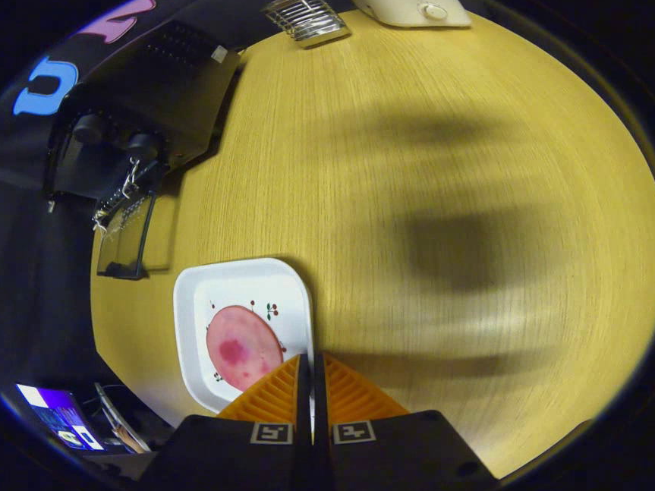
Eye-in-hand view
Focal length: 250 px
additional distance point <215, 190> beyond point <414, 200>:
8.9 cm
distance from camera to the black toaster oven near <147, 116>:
15.7 cm
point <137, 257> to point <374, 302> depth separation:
6.5 cm
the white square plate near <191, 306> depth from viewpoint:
21.0 cm
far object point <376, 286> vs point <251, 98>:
point <251, 98>
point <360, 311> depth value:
15.6 cm
